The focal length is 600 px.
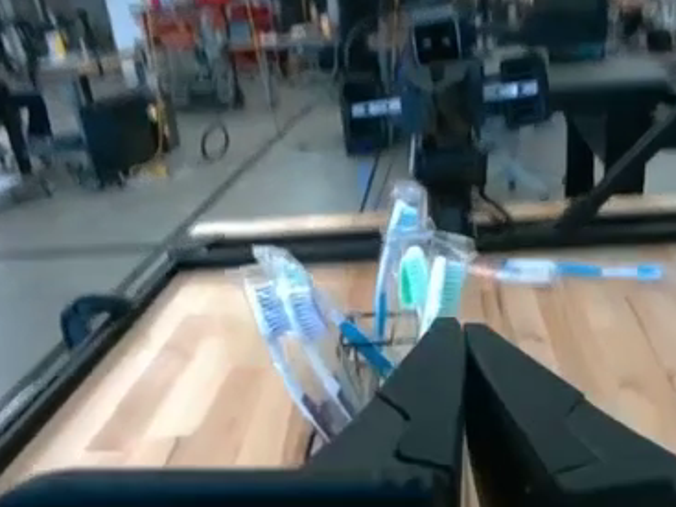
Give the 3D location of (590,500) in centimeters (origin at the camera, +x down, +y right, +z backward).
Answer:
(2.1, 2.2, -4.9)

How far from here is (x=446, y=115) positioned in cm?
50.4

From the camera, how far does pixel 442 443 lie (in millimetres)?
63

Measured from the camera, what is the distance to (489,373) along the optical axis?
3.23 inches

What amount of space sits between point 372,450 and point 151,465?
474 mm

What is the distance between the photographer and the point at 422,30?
52.5 centimetres

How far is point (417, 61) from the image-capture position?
528 mm

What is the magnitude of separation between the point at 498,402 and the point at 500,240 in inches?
27.07

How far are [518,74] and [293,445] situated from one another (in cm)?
37.1

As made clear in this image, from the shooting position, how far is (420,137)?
1.687 feet

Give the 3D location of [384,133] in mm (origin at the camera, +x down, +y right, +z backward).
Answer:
(-112, 44, -555)

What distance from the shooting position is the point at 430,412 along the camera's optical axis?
2.75 inches

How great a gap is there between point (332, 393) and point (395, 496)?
0.301 metres

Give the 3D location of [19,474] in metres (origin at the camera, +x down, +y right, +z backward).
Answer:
(0.173, -0.247, -0.499)

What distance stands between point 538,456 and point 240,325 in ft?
2.024

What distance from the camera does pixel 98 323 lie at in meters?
0.677

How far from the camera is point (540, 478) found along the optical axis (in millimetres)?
61

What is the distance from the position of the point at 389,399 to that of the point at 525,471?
0.018 m
